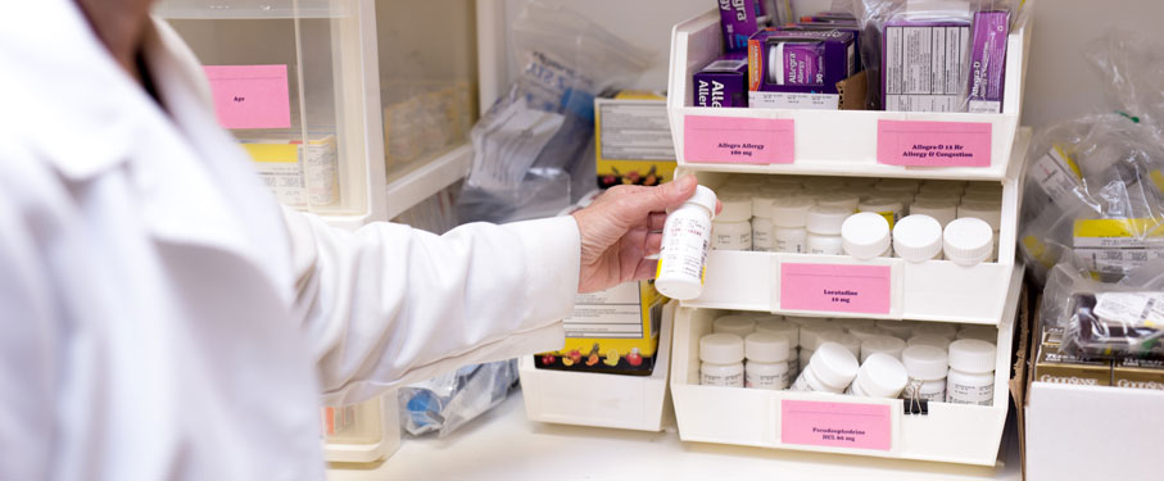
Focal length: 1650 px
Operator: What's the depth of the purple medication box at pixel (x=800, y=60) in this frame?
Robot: About 4.3 ft
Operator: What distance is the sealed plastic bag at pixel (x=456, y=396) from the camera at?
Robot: About 4.8 ft
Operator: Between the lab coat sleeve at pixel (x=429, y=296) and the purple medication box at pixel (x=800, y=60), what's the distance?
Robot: About 1.2 ft
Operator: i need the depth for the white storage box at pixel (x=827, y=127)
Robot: About 4.3 ft
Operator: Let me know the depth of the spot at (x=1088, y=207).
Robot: About 4.6 ft
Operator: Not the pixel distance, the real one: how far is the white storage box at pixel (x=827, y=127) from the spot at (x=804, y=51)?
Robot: About 0.2 ft
